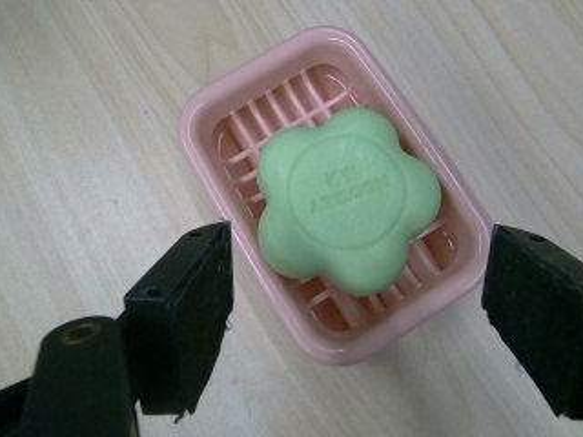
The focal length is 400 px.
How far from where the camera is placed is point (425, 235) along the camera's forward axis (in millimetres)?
160

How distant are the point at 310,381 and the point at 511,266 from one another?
11.1cm

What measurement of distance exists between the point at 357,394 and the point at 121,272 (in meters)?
0.119

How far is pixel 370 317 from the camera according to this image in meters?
0.147

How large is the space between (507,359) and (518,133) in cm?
10.2

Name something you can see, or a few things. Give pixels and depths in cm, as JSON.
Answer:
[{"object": "pink slatted soap dish", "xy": [458, 206], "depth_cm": 14.5}, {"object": "green flower-shaped soap", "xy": [347, 203], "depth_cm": 12.7}]

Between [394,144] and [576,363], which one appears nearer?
[576,363]

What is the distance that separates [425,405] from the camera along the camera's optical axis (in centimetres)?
16.3

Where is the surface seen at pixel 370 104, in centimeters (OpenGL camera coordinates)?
(3.3, 4.7, -16.0)

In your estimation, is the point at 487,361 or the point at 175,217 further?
the point at 175,217

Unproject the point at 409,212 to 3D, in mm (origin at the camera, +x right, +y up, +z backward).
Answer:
(38, 2, -127)

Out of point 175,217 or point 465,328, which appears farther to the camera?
point 175,217

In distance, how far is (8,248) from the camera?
0.638 feet

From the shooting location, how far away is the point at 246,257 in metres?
0.149

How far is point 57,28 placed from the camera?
0.699 ft

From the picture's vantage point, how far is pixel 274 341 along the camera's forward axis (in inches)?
6.86

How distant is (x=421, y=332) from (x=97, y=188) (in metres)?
0.164

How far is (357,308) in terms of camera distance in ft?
0.489
